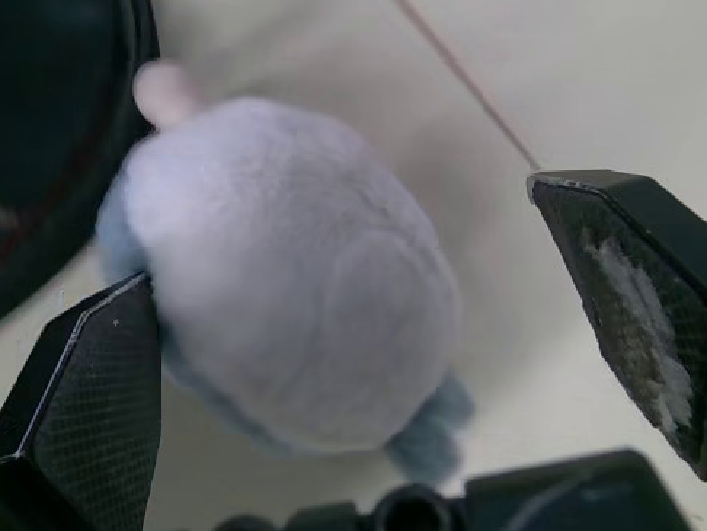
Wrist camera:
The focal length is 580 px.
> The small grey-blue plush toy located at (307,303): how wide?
About 2.9 inches, judging by the image.
